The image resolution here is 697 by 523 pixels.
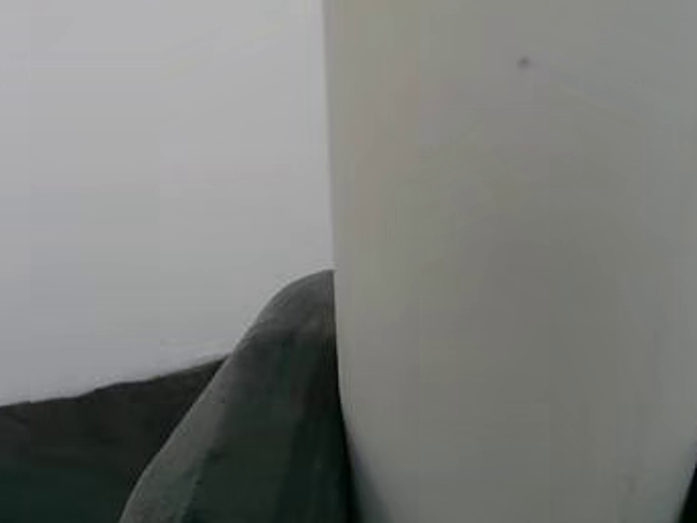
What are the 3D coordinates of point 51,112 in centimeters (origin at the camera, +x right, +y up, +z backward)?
(-16.1, 8.3, -46.0)

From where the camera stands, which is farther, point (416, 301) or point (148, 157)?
point (148, 157)

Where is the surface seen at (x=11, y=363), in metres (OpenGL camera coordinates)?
(-0.203, -0.061, -0.516)

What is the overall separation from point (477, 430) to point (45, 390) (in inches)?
20.48

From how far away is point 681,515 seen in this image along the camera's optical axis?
0.068m

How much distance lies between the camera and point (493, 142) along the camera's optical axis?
54 mm

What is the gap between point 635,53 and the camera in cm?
5.1

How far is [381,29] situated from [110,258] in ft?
1.595

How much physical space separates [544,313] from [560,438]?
0.40 inches

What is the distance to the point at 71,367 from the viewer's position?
540mm

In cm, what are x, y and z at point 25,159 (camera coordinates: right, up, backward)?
(-17.7, 5.7, -46.4)

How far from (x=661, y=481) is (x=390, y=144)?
34 millimetres

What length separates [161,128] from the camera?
50.0cm

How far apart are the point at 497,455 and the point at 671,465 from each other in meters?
0.015

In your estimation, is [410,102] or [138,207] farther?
[138,207]

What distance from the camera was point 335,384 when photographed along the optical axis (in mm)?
70

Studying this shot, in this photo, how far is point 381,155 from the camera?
0.192 feet

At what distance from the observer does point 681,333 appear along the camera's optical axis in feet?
0.190

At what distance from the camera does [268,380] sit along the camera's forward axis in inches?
2.64

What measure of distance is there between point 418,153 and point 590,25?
14 millimetres

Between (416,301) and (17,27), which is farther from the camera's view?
(17,27)
